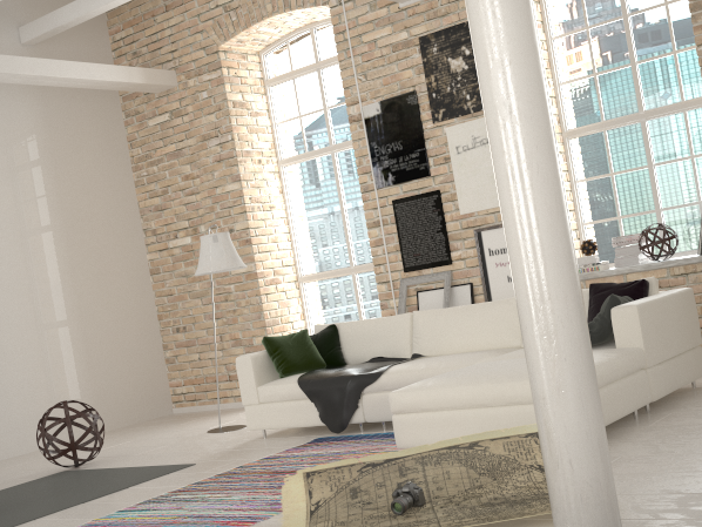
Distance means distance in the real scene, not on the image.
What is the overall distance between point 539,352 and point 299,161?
25.0 ft

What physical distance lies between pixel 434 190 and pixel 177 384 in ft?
12.9

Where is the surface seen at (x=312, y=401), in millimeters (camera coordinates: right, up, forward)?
(-286, -1035, 7770)

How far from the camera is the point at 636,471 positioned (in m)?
4.85

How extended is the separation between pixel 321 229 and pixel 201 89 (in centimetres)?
193

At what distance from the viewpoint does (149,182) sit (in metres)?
11.5

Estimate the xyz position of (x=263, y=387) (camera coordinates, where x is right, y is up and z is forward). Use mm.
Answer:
(-679, -965, 8055)

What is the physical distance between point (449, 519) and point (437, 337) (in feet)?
11.8

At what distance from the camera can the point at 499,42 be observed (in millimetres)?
3786

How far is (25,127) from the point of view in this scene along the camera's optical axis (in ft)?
34.7

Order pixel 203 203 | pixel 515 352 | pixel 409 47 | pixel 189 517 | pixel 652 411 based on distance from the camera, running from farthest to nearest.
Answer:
pixel 203 203
pixel 409 47
pixel 515 352
pixel 652 411
pixel 189 517

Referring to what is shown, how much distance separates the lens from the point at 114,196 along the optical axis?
37.4 feet

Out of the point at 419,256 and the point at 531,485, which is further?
the point at 419,256

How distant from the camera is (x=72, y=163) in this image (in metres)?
11.0

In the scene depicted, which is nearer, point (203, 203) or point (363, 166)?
point (363, 166)

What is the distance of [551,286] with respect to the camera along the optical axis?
148 inches

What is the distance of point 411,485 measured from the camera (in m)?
4.79

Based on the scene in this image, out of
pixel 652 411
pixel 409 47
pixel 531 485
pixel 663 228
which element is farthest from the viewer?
pixel 409 47

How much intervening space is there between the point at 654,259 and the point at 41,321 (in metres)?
5.85

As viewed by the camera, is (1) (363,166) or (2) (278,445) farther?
(1) (363,166)

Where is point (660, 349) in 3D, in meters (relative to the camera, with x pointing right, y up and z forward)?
(1.90, -0.53, 6.52)

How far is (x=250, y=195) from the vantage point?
10.9 m

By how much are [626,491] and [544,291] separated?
4.06 feet
